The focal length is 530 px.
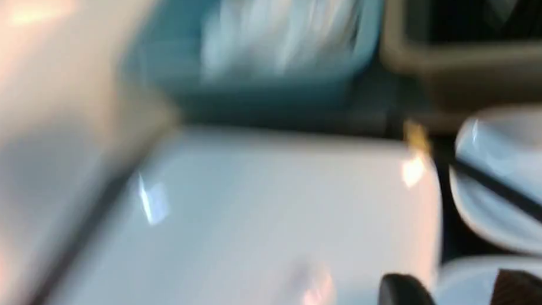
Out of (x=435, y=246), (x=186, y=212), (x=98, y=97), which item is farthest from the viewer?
(x=98, y=97)

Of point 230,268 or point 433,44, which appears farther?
point 433,44

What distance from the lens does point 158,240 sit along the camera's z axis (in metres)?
0.412

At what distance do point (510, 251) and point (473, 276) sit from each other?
0.046 m

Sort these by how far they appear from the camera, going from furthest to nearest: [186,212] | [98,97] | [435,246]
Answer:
[98,97] → [186,212] → [435,246]

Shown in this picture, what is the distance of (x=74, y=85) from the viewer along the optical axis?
0.538 meters

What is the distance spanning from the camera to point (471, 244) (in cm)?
35.2

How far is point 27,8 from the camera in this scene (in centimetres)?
66.9

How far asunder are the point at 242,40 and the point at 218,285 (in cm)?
24.7

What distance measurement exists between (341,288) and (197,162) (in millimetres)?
175

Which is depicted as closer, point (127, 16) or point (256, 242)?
point (256, 242)

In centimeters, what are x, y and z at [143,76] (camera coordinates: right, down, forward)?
(-10.9, -6.4, 45.6)

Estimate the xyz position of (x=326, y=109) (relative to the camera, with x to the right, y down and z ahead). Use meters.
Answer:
(0.046, -0.036, 0.444)

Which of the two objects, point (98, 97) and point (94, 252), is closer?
point (94, 252)

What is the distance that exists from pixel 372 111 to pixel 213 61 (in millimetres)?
158

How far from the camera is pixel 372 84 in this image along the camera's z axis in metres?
0.479

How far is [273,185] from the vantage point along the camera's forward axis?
1.391 ft

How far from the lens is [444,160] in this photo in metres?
0.398

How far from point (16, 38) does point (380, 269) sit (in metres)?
0.503

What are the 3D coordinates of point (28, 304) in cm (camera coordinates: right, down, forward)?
(-17.9, 11.2, 39.1)

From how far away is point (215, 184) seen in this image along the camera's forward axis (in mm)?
439

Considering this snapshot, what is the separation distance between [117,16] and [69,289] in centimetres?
32.6

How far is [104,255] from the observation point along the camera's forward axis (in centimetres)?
40.9
